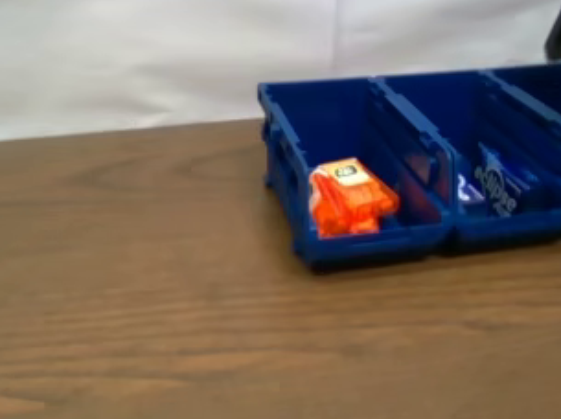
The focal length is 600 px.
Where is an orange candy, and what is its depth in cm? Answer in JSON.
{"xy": [350, 201], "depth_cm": 40.8}
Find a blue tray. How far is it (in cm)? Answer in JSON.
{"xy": [396, 113], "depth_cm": 43.7}
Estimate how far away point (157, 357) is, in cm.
34.0
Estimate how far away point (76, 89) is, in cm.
56.9
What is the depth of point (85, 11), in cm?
53.5
